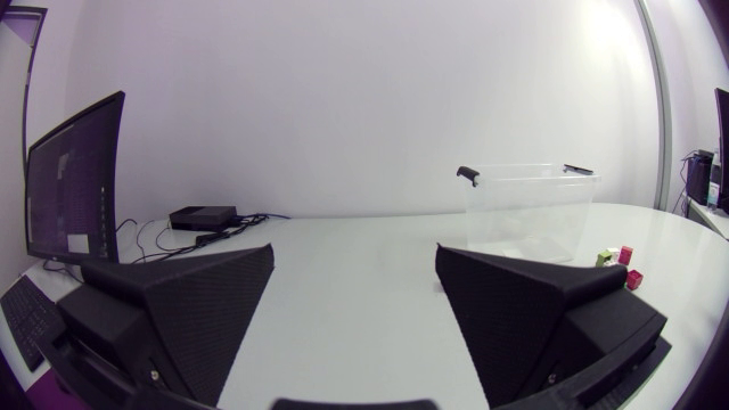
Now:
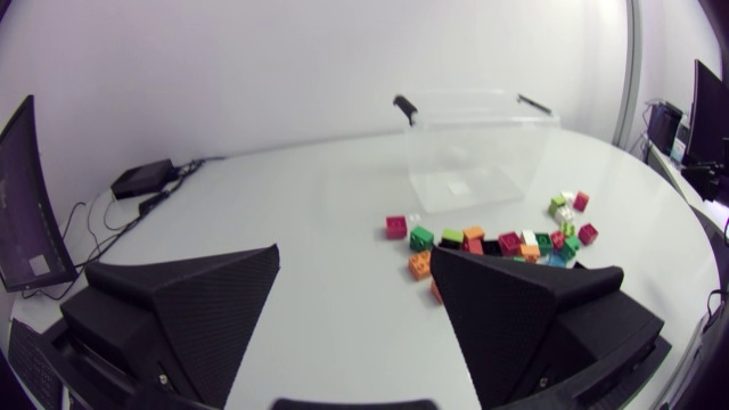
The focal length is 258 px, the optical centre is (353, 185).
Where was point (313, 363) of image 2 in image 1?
[366, 391]
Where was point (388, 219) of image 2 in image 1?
hidden
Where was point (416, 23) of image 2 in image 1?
[474, 107]
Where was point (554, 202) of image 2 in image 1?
[600, 256]
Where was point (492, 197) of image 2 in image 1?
[545, 258]
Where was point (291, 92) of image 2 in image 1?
[361, 165]
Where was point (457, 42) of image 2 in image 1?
[510, 124]
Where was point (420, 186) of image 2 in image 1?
[480, 247]
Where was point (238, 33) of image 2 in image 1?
[319, 103]
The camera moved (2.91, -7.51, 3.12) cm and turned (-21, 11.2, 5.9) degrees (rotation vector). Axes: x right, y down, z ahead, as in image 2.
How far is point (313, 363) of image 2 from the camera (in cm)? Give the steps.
Match in image 1: (366, 391)
Lens distortion: too large to triangulate
Depth by eye ≈ 24.2 cm
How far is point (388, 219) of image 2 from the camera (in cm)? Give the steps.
Match in image 1: hidden, so can't triangulate
Depth by eye ≈ 41.1 cm
